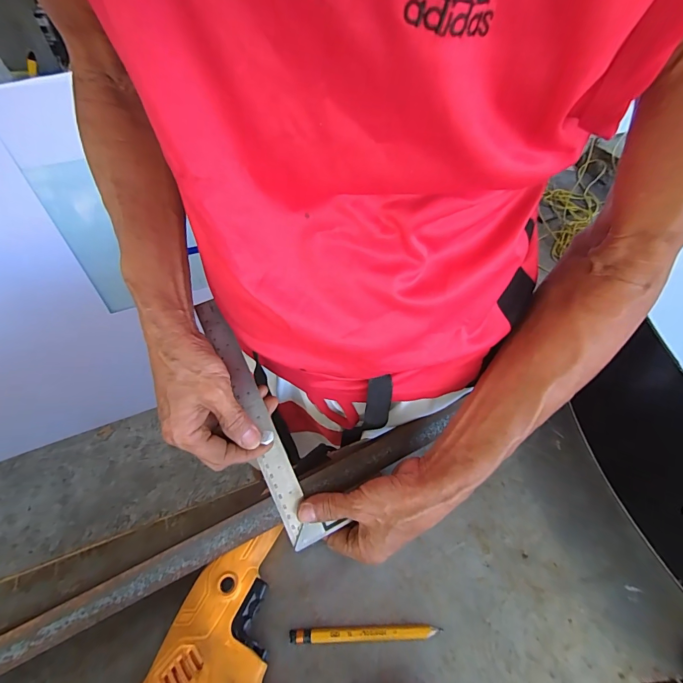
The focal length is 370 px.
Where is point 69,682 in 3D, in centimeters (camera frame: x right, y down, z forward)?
(-22.4, 28.1, 30.6)

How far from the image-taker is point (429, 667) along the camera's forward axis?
0.31 meters

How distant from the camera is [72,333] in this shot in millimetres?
1228

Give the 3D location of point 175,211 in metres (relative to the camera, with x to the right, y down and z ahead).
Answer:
(-0.151, -0.119, 0.339)

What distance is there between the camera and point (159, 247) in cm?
32.3

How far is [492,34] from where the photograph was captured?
135 millimetres

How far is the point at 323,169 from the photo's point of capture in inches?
7.76

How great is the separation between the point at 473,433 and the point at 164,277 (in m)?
0.29

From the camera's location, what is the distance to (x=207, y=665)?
0.27 metres

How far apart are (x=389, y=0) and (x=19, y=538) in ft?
4.85

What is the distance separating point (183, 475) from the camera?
1.18 metres

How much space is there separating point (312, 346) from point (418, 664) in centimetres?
28.4

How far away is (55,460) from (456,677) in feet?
4.45

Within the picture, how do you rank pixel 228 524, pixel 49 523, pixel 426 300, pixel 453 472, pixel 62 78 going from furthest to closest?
pixel 49 523 > pixel 62 78 > pixel 228 524 > pixel 453 472 > pixel 426 300

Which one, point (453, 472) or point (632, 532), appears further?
point (632, 532)

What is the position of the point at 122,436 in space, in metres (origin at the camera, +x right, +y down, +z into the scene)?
(-0.741, 0.321, 1.255)

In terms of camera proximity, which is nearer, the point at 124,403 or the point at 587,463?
the point at 587,463

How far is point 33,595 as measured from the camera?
0.34 metres

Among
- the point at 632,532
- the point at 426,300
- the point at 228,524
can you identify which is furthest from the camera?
the point at 632,532

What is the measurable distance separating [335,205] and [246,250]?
2.48 inches

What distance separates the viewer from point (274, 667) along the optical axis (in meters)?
0.31

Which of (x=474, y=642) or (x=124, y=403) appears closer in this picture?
(x=474, y=642)

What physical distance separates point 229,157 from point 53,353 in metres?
1.35
